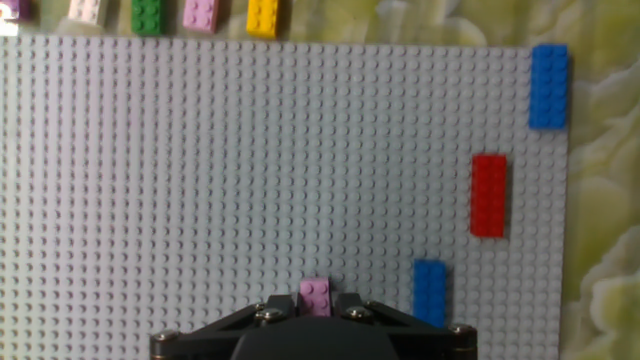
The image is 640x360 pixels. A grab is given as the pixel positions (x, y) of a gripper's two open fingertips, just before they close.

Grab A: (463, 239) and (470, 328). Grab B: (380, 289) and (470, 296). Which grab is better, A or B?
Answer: B

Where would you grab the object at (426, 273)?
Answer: [[391, 285], [460, 288]]

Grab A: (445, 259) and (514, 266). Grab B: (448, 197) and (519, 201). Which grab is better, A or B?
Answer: B

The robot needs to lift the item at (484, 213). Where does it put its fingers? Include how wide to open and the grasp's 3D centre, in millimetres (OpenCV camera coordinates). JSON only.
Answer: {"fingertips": [[450, 193], [518, 197]], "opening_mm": 39, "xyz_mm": [92, 11, 259]}

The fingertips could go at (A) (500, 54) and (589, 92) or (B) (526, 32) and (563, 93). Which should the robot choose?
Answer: A

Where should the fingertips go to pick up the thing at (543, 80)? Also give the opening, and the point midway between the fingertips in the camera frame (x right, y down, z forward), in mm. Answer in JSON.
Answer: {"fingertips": [[540, 12], [554, 163]], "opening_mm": 86, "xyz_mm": [128, -50, 259]}

